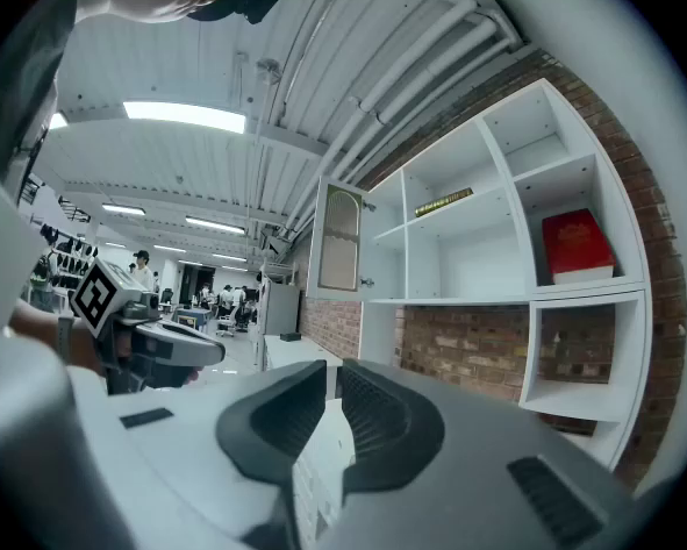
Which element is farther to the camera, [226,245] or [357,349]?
[226,245]

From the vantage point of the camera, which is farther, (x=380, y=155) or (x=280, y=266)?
(x=280, y=266)

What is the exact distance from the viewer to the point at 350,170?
1685 millimetres

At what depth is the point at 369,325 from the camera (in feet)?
2.962

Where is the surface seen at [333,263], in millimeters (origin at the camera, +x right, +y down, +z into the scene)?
(-51, -57, 846)

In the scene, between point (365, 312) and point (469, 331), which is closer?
point (469, 331)

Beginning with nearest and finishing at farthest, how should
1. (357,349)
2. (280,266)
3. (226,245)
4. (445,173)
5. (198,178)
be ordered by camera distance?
(445,173)
(357,349)
(198,178)
(280,266)
(226,245)

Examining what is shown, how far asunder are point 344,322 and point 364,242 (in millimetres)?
921

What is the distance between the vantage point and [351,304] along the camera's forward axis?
5.110ft

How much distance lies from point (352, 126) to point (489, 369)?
1.663 meters

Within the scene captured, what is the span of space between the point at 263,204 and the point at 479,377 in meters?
3.576

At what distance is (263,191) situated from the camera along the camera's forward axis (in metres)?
2.549

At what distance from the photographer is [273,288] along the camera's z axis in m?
2.633

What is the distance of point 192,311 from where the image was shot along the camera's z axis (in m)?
2.786

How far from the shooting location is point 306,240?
10.516ft

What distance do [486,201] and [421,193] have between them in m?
0.394

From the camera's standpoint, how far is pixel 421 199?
0.797 m

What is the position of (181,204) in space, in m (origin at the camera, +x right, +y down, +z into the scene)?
(-2.994, -1.339, 2.423)

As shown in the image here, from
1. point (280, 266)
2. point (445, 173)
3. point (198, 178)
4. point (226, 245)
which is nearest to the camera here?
point (445, 173)

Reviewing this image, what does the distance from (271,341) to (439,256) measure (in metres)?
1.915

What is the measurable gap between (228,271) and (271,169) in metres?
3.157

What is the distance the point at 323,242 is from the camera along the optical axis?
0.839 metres

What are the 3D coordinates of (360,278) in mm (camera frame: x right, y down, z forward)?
(90, 18, 905)
